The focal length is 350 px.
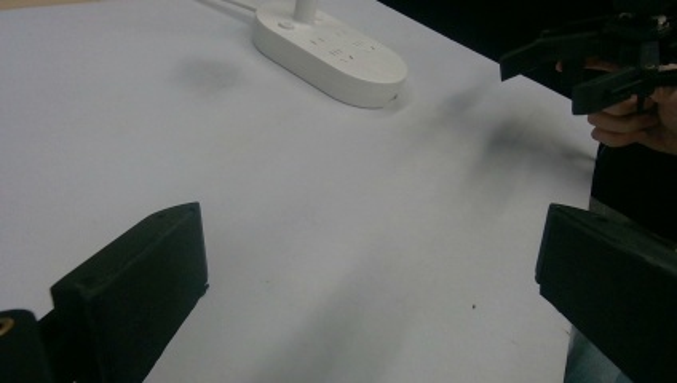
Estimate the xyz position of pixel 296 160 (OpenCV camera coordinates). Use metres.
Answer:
(-0.033, -0.024, 0.269)

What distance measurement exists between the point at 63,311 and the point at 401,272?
0.194 metres

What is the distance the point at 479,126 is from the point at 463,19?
0.944 ft

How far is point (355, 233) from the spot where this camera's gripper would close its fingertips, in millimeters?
125

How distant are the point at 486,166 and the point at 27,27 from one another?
0.421 m

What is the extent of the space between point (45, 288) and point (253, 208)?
0.111 meters

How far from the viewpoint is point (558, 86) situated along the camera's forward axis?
535mm

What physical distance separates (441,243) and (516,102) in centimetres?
29.3

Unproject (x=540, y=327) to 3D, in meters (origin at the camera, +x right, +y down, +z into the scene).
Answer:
(0.131, 0.089, 0.223)

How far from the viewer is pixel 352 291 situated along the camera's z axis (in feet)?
0.680

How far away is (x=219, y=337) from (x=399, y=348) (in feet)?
0.315

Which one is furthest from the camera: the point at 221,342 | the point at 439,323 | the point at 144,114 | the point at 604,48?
the point at 604,48

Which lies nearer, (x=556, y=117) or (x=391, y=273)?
(x=391, y=273)

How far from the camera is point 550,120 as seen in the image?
0.439m

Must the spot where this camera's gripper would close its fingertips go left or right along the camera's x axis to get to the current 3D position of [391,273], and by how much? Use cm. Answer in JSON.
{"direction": "right", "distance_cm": 2.5}

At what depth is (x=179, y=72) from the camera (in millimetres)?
304

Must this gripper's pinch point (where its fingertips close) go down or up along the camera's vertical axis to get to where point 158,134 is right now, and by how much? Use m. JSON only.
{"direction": "up", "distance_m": 0.049}

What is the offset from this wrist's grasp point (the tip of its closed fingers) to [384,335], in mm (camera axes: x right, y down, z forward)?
(16, 73, 80)

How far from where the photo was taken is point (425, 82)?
0.418 m

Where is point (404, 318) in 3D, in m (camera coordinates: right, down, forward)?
(0.039, 0.075, 0.204)

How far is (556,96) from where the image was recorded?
19.59 inches

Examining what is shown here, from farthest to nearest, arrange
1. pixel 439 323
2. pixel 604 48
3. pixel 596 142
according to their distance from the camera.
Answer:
1. pixel 596 142
2. pixel 604 48
3. pixel 439 323

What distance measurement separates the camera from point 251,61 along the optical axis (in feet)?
1.137

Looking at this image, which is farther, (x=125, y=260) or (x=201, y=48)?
(x=201, y=48)

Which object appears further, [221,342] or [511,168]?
[511,168]

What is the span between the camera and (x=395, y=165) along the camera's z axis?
0.974ft

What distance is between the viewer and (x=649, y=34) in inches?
10.27
